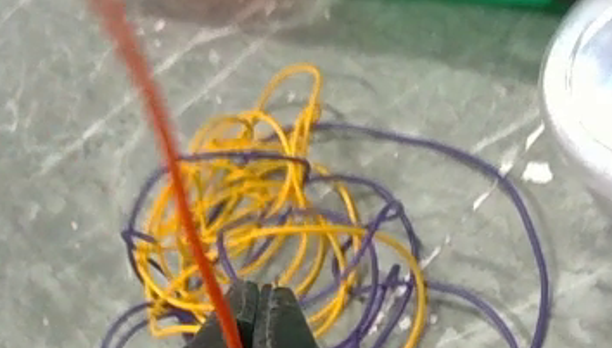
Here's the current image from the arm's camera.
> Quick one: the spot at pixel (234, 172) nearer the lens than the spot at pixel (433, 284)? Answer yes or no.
No
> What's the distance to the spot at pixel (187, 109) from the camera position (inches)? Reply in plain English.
12.8 inches, roughly.
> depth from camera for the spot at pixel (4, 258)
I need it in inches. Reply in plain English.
It's 14.2 inches away.
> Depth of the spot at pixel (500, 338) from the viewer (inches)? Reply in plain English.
Maybe 8.3 inches.
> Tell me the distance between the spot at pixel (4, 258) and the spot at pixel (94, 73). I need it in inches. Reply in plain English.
The distance is about 4.0 inches.
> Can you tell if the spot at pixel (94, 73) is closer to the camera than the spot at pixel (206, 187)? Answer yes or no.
No
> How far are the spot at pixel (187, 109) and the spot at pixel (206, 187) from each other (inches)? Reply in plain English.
My estimate is 2.1 inches.
